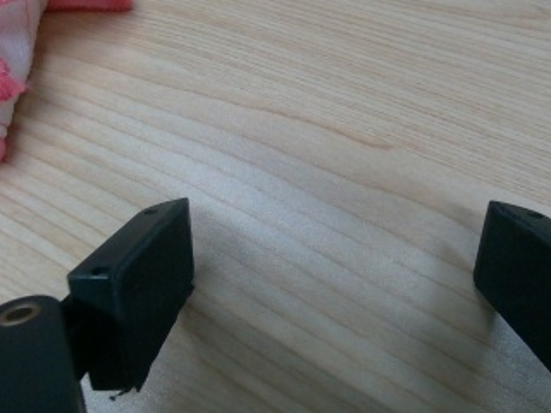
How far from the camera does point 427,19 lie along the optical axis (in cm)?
14.9

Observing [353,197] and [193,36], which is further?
[193,36]

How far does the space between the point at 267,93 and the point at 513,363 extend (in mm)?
110

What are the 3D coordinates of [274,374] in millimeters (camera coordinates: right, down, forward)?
(0, 41, 91)

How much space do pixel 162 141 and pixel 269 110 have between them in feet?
0.123

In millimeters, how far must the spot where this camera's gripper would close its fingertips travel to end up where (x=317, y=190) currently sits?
12

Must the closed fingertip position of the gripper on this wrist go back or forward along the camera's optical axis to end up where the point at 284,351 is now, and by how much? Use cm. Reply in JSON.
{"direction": "back", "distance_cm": 1.8}

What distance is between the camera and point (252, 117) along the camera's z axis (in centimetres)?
12.9

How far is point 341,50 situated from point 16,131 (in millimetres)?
119

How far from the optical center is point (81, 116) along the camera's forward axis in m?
0.134

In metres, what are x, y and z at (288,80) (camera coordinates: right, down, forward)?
(0.005, -0.046, 0.137)

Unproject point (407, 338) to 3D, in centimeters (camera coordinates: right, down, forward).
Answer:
(3.3, 3.3, 9.3)

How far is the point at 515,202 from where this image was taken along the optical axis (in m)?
0.108

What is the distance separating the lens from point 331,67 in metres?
0.138

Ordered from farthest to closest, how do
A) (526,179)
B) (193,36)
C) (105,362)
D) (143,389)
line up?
(193,36), (526,179), (143,389), (105,362)

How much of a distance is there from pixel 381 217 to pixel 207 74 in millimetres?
83

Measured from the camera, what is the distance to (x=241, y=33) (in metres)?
0.150

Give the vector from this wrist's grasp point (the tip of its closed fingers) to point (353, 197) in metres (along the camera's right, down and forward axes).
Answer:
(0.008, -0.009, 0.001)

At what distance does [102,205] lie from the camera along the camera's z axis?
116 mm

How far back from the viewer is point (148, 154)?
0.408ft

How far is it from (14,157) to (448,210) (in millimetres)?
139

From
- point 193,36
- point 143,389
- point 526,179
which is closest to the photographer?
point 143,389

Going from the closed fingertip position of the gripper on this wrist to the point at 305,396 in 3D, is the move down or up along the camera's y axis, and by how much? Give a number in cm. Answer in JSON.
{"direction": "down", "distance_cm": 3.9}

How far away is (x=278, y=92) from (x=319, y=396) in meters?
0.098

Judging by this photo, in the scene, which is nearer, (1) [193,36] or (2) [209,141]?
(2) [209,141]

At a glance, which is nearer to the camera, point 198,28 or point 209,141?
point 209,141

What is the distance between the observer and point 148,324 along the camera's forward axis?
69mm
